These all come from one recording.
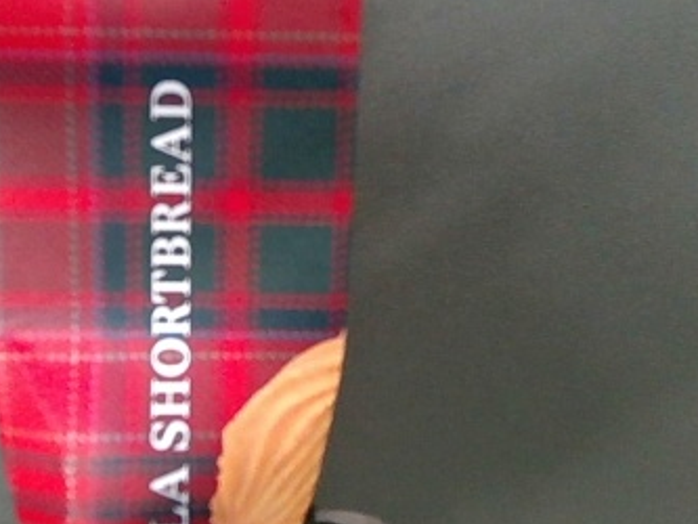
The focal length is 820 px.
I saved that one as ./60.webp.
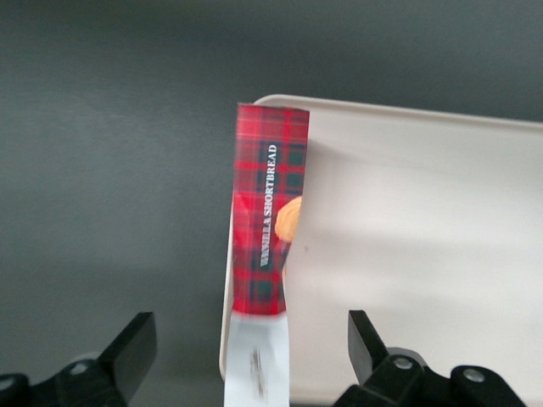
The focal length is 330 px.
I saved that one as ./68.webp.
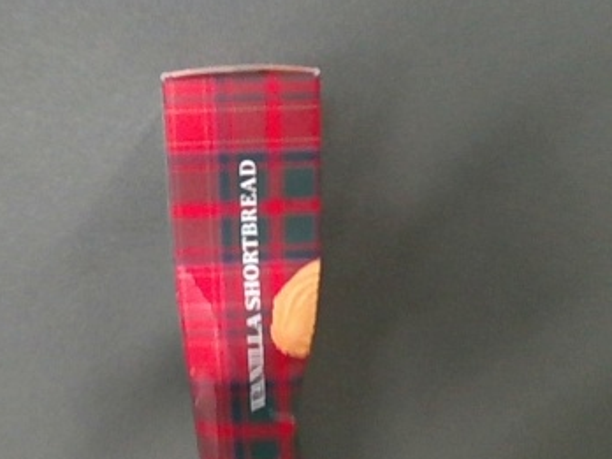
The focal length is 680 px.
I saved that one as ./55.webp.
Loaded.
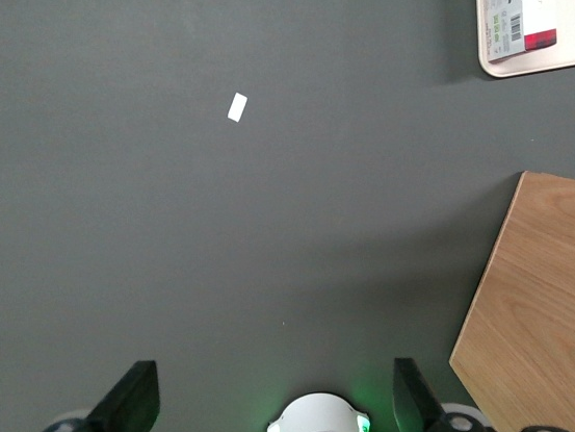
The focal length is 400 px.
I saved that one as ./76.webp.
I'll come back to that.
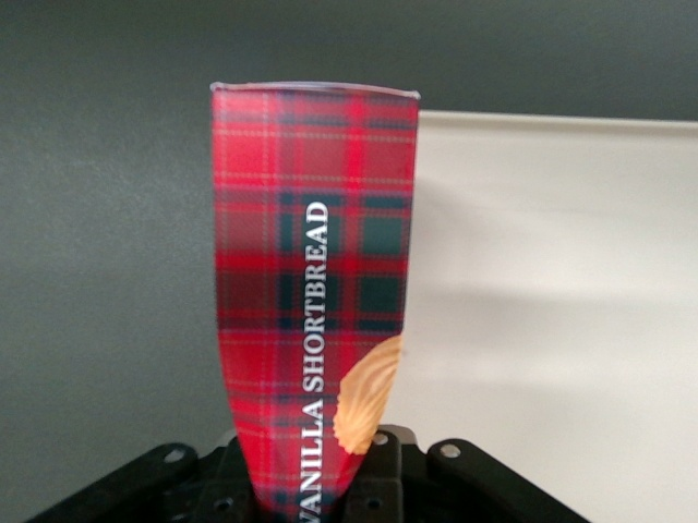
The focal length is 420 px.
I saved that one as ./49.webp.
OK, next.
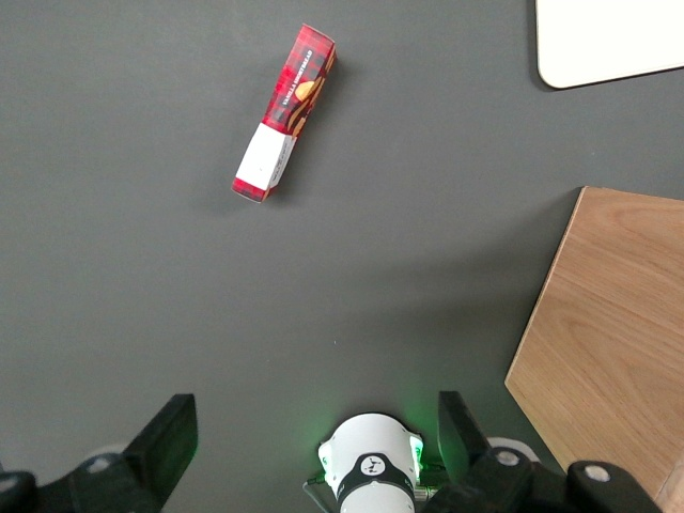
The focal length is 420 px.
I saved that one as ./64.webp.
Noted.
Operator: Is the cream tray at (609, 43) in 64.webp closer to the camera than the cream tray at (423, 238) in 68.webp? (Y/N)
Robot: N.
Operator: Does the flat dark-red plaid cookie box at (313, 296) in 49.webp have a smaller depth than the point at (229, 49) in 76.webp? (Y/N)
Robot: Y.
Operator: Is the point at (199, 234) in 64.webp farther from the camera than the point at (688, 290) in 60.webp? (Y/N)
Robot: Y.
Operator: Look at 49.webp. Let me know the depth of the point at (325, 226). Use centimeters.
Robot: ~7.8cm.
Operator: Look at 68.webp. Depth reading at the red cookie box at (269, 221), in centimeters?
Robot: ~19.1cm.
